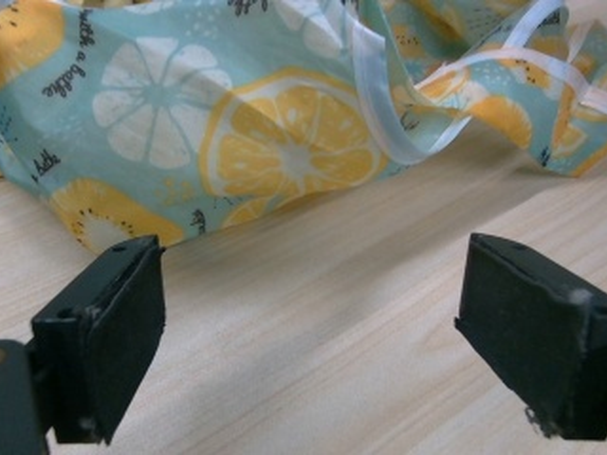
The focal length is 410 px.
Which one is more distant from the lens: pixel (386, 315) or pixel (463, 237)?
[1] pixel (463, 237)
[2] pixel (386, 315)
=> 1
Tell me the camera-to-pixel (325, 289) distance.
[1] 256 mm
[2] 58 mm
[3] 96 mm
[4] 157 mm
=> 4
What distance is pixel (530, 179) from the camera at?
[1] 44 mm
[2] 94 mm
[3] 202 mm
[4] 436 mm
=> 3
